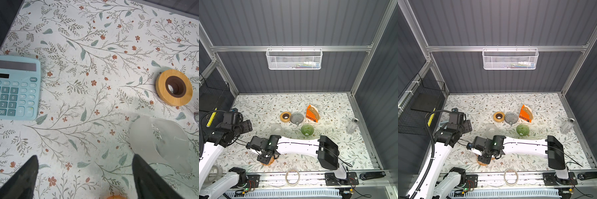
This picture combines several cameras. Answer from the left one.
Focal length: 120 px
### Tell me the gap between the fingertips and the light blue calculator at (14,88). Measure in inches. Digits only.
11

